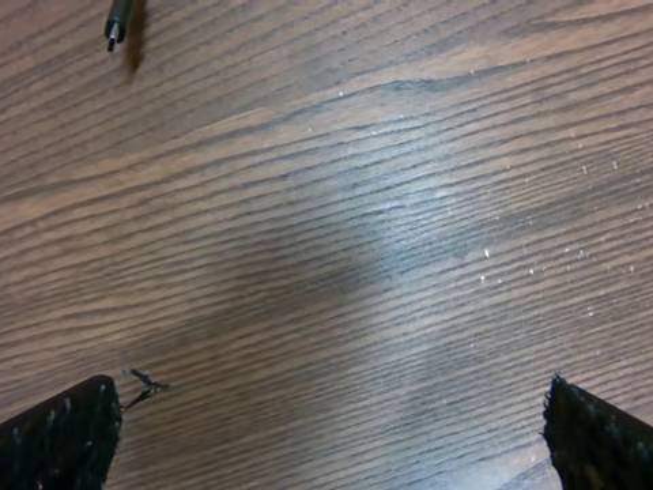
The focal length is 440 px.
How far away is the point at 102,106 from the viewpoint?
18.3cm

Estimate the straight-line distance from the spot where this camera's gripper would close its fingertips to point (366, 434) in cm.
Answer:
9.1

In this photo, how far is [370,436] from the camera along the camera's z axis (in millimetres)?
175

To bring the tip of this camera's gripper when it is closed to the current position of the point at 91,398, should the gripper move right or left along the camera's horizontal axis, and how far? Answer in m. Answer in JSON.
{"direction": "left", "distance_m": 0.047}

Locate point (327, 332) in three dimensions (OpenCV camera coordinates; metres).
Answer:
(0.000, 0.035, 0.177)

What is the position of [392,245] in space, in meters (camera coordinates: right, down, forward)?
(0.027, 0.000, 0.178)

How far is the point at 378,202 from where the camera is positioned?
7.04 inches

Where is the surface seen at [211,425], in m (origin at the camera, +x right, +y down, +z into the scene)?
(-0.045, 0.071, 0.176)

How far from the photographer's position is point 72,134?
7.19 inches

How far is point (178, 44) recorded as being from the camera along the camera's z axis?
0.183 m

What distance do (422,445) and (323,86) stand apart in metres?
0.150

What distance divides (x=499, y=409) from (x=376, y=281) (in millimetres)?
71

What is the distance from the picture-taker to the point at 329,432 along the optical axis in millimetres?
175

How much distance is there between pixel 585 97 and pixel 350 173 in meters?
0.103

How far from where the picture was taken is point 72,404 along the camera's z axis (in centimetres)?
8.0

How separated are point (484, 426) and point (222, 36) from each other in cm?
19.1

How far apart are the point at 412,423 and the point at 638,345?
97 mm

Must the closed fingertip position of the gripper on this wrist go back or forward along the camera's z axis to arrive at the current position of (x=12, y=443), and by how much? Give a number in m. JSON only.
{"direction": "back", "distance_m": 0.029}

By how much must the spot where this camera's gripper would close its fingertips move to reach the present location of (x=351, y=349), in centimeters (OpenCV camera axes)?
(0.8, 0.8, 8.1)

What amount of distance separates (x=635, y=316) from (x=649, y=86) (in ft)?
0.313

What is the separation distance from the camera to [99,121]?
0.183 metres

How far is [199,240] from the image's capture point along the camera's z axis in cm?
18.0
